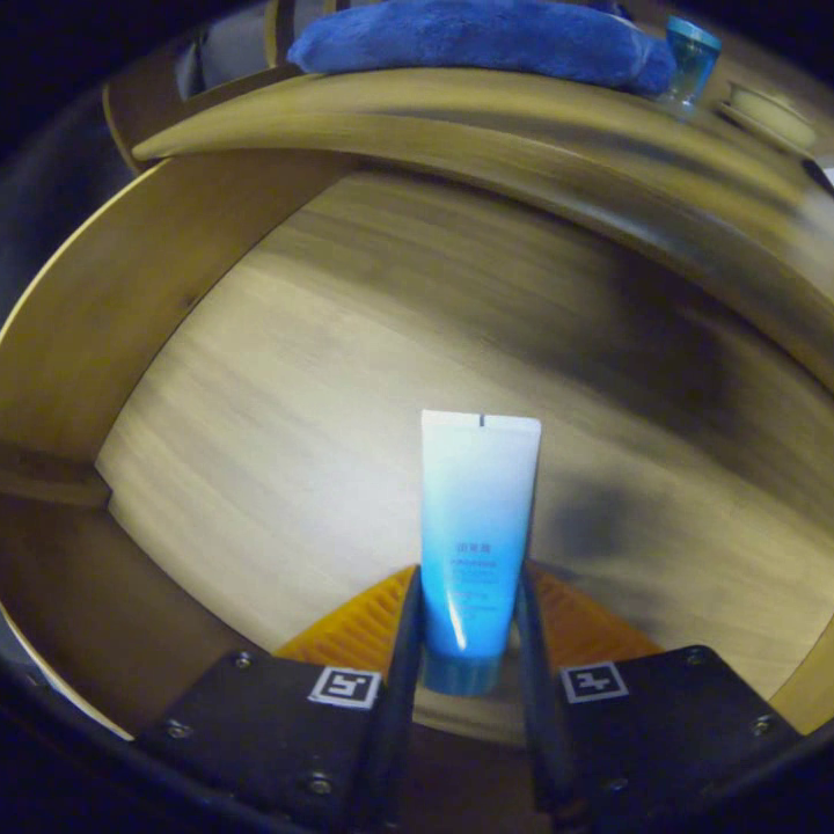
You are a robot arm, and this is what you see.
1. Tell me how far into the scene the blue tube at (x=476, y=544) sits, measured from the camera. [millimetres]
116 mm or so.
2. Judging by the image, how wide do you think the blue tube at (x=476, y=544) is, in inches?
Around 1.3 in across.
